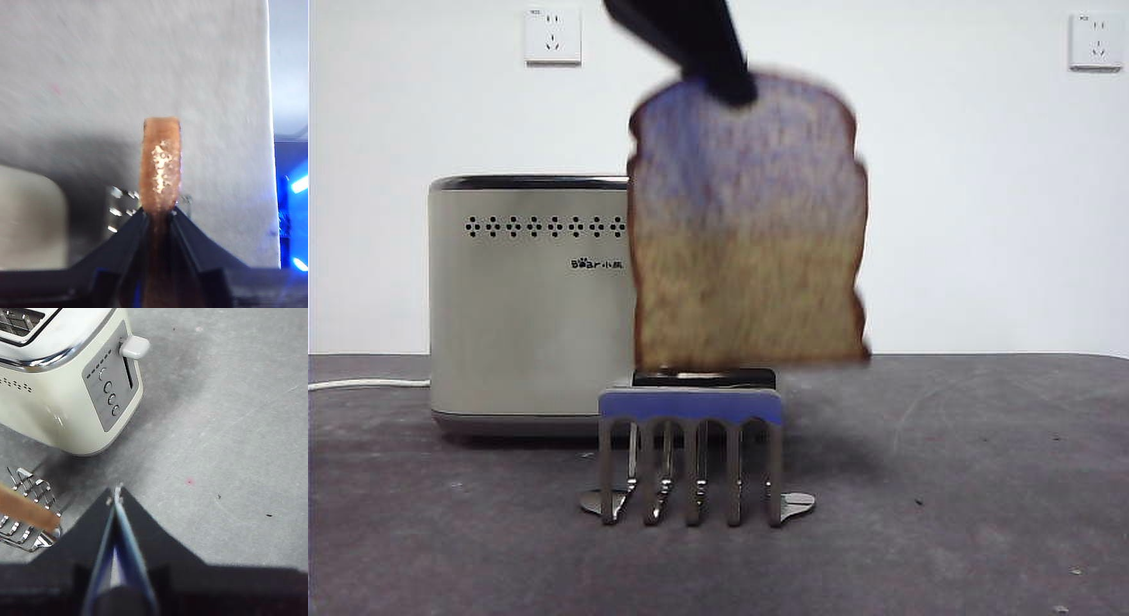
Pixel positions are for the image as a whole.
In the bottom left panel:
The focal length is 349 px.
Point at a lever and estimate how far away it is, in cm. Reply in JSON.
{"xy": [134, 346], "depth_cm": 36.4}
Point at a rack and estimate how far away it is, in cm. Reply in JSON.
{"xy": [26, 535], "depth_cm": 41.1}
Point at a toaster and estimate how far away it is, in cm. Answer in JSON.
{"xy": [39, 361], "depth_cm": 31.5}
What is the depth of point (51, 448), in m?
0.476
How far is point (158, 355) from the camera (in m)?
0.537
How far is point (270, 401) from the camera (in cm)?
44.8
